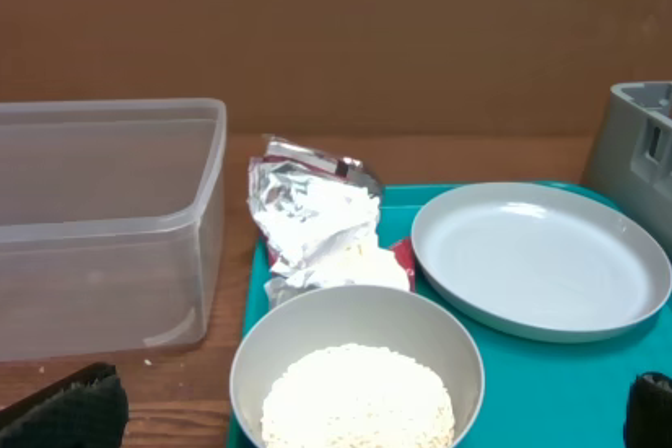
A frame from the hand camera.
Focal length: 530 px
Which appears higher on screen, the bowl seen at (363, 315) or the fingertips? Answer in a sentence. In the shot, the bowl seen at (363, 315) appears higher than the fingertips.
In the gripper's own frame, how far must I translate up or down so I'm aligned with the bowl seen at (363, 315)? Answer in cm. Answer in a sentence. In the gripper's frame, the vertical correction needed to align with the bowl seen at (363, 315) is 11.7 cm down.
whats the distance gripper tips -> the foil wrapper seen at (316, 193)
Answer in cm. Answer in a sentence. From the end effector fingertips to the foil wrapper seen at (316, 193) it is 29.9 cm.
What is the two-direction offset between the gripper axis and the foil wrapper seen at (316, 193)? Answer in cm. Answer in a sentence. The in-plane displacement from the gripper axis to the foil wrapper seen at (316, 193) amounts to 4.6 cm to the left and 9.0 cm down.
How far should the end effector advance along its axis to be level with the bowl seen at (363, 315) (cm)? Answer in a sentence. The fingertips would draw level with the bowl seen at (363, 315) after a forward move of 17.4 cm.
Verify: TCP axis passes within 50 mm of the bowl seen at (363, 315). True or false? false
